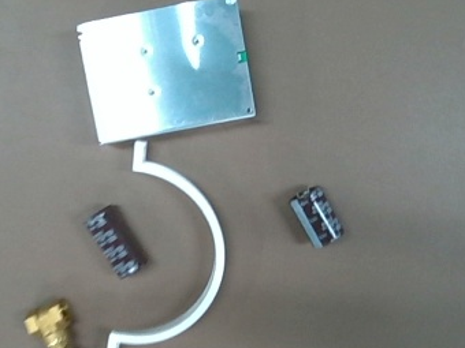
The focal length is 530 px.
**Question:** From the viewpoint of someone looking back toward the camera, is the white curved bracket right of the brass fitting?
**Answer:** no

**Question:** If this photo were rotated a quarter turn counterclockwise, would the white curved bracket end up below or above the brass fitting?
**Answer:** above

